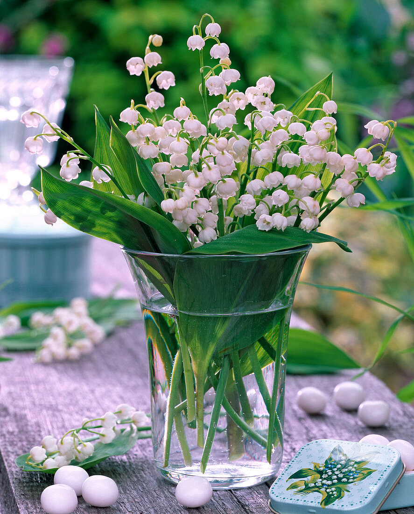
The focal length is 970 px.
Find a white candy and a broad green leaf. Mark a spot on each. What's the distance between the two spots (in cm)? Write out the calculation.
White candy: at (193, 491), depth ≈ 47.2 cm
Broad green leaf: at (265, 241), depth ≈ 44.4 cm
Gap across the image ≈ 12.5 cm
Depth gap = 47.2 − 44.4 = 2.8 cm
Straight-line distance = √(gap across the image² + depth gap²) = √(12.5² + 2.8²) = 12.8 cm
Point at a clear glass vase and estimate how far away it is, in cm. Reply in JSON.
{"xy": [218, 360], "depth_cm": 47.5}
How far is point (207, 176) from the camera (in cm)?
44.0
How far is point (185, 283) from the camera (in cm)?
46.4
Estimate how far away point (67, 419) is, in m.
0.599
